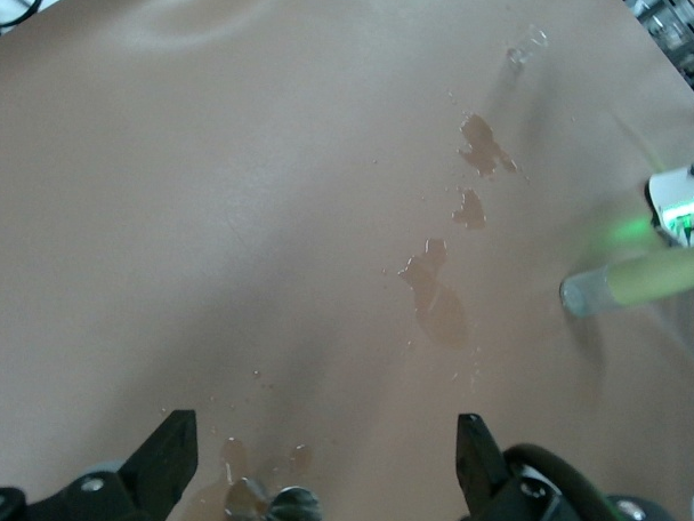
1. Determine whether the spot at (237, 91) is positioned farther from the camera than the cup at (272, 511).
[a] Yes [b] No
a
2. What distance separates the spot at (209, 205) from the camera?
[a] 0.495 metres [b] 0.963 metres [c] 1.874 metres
a
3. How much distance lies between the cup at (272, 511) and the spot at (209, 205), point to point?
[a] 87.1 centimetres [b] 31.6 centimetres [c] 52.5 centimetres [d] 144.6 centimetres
b
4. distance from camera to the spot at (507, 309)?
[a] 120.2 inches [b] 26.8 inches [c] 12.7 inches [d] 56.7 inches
b
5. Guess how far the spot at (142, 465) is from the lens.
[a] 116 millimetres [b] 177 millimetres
a
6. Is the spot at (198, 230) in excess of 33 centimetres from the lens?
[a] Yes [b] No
a
